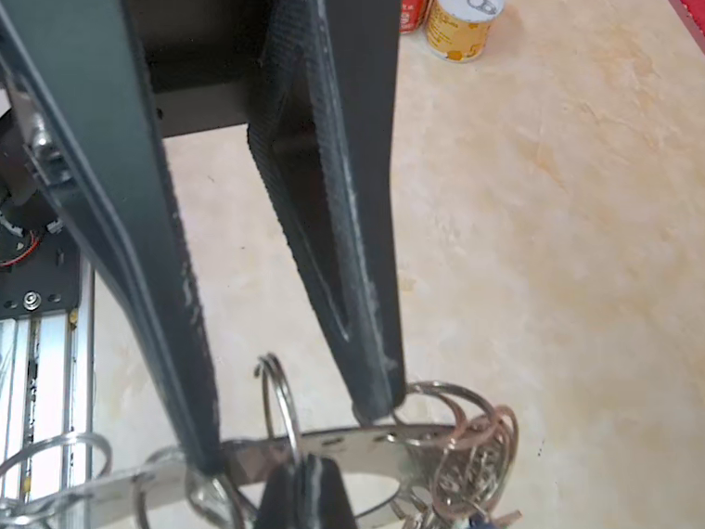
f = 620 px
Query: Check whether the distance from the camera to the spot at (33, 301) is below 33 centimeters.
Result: no
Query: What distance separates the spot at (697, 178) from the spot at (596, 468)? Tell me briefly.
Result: Around 31.1 centimeters, point to point.
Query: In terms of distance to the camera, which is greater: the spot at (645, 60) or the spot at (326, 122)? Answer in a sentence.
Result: The spot at (645, 60) lies farther out.
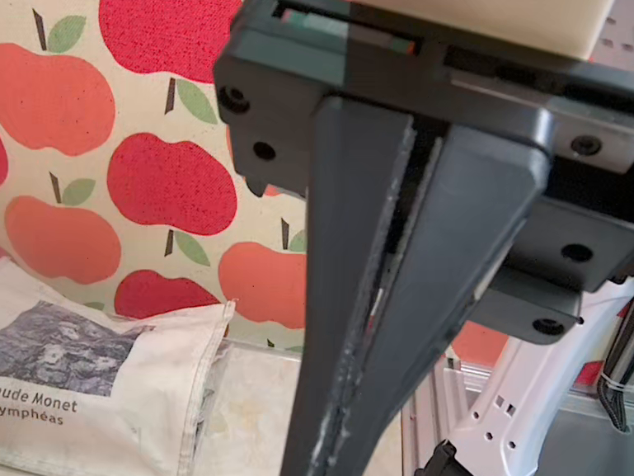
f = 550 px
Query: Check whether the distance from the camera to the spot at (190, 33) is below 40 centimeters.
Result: no
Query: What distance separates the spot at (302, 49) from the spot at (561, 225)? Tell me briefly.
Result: Around 7.0 centimeters, point to point.
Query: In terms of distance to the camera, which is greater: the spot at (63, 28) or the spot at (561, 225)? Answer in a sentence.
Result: The spot at (63, 28) lies farther out.
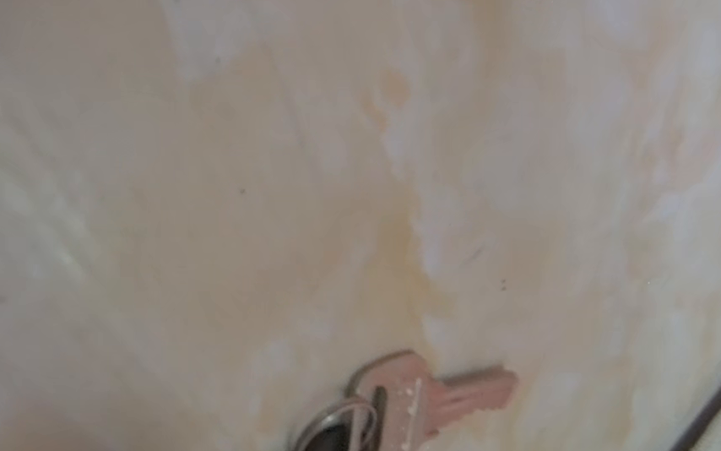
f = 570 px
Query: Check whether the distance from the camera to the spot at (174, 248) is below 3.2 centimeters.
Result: no
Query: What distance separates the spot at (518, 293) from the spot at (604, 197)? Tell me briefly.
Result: Around 3.0 centimeters, point to point.
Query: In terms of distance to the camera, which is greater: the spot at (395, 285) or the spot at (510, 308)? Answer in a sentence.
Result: The spot at (510, 308) lies farther out.
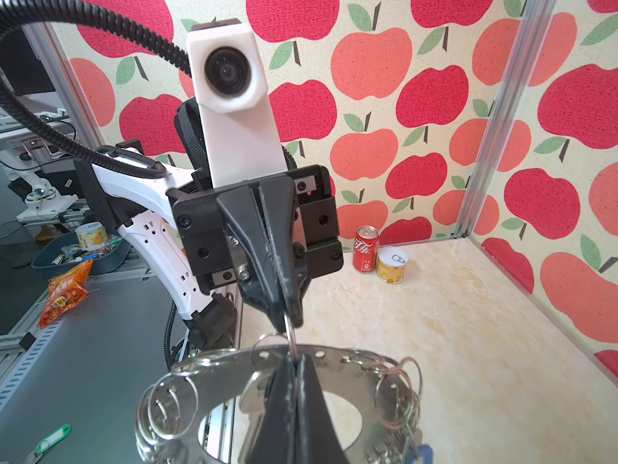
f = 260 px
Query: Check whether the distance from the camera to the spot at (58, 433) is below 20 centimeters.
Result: no
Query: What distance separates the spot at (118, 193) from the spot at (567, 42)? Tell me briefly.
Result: Around 88.5 centimeters, point to point.
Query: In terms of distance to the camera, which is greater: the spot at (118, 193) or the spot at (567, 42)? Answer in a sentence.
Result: The spot at (567, 42) lies farther out.
